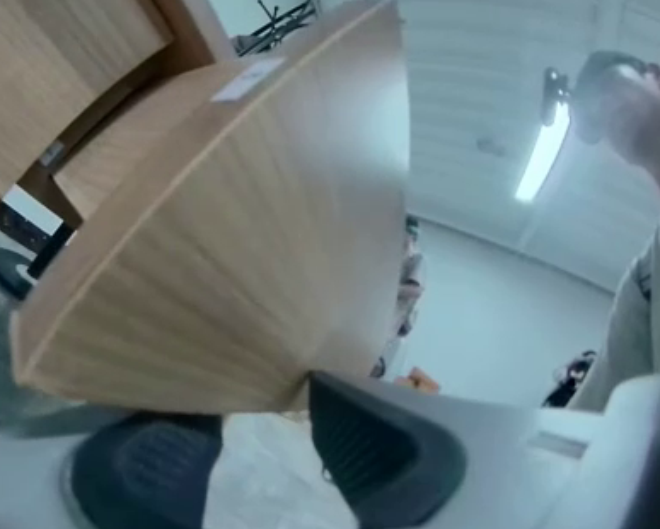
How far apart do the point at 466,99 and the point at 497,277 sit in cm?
202.8

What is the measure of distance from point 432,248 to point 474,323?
1052 millimetres

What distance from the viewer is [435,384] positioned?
2.572m

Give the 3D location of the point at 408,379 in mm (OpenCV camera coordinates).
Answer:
(833, 1165, 2606)

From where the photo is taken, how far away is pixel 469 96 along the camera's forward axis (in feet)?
6.679

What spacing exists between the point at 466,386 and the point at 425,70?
10.121 feet

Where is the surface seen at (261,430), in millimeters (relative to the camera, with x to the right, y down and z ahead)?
(-226, 640, 870)

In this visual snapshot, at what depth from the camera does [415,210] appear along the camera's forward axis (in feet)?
11.505

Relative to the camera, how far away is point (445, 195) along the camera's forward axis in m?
3.220

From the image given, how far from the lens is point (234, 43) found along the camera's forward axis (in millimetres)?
780

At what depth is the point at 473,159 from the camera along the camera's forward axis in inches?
101.84

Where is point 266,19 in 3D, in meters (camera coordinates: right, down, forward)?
(-0.307, -1.607, 1.244)

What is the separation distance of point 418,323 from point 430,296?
1.192ft

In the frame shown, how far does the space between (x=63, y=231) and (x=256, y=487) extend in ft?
2.881

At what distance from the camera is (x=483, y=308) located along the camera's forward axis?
2.951m

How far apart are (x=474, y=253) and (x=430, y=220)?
72.0 cm

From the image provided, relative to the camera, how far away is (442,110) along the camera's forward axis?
2.286 metres

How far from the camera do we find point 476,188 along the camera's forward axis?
9.412ft
